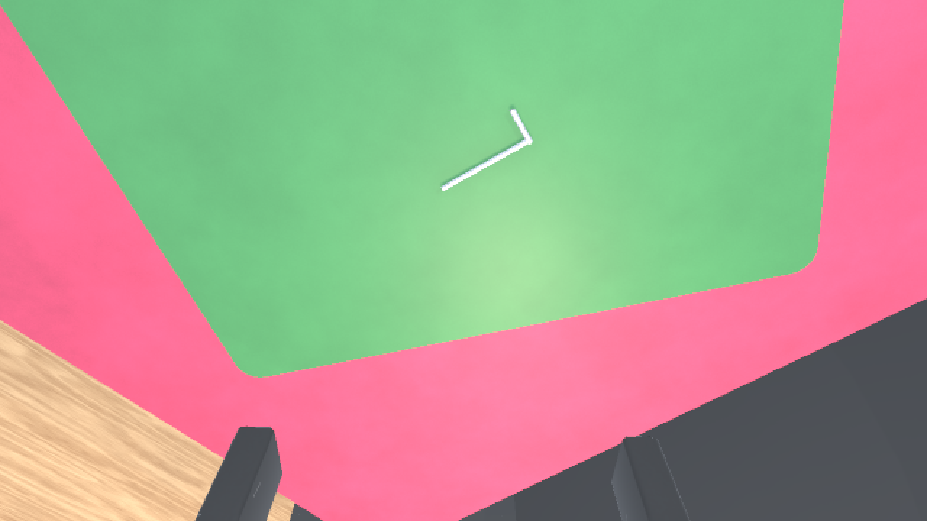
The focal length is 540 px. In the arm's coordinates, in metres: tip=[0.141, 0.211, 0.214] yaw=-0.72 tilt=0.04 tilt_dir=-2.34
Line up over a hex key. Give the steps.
Hex key: at (498, 157)
Spot straight below the gripper: (458, 145)
Gap right in the picture ≈ 0.021 m
Gap up in the picture ≈ -0.004 m
Picture right, in the arm's axes = (cos(yaw), sin(yaw)) = (cos(-0.72), sin(-0.72)) = (0.752, -0.659)
Picture up, in the arm's axes = (-sin(yaw), cos(yaw)) = (0.659, 0.752)
Move = gap right * picture right + gap up * picture up = 0.021 * (0.752, -0.659) + (-0.004) * (0.659, 0.752) = (0.013, -0.017) m
New position = tip + move = (0.141, 0.211) + (0.013, -0.017) = (0.154, 0.194) m
Distance to move = sqrt(0.013^2 + (-0.017)^2) = 0.021 m
Lined up before the move (within 0.02 m)? 0.021 >= 0.02, so no
